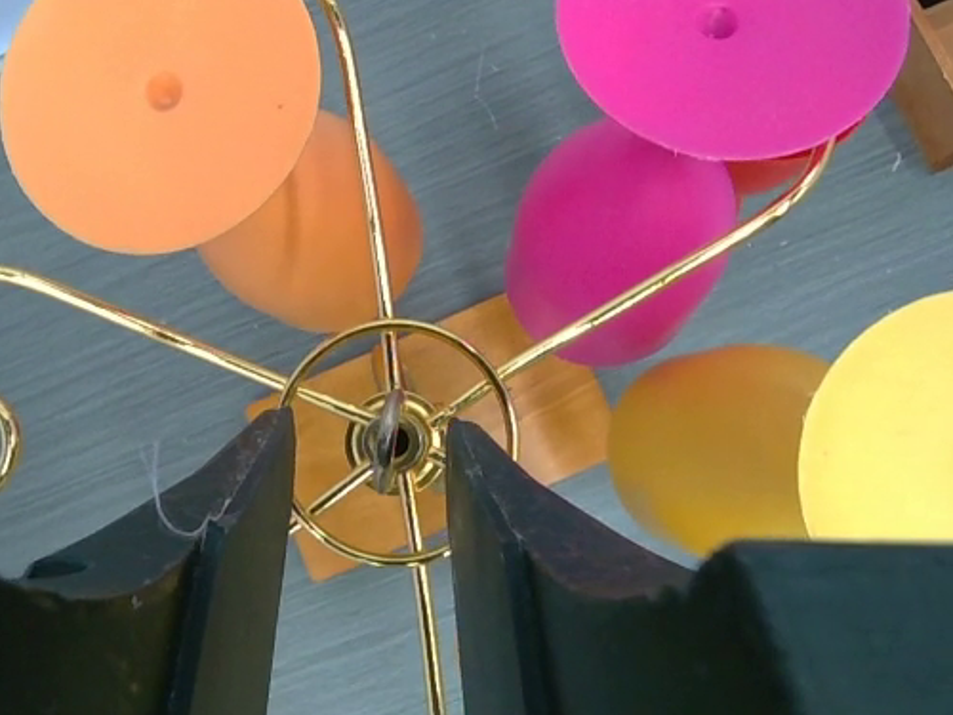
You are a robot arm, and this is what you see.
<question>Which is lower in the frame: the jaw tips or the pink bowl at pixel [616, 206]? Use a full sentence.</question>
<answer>In the frame, the jaw tips appear lower than the pink bowl at pixel [616, 206].</answer>
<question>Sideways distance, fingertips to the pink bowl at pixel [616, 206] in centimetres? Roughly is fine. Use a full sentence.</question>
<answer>Measured sideways from the fingers, the position of the pink bowl at pixel [616, 206] is 8 cm to the right.</answer>
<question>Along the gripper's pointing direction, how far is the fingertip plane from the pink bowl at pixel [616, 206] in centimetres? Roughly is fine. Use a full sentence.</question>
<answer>The axial distance from the jaws to the pink bowl at pixel [616, 206] is 10 cm.</answer>
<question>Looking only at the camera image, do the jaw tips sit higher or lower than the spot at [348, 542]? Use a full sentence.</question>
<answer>In the camera image, the jaw tips appear higher than the spot at [348, 542].</answer>
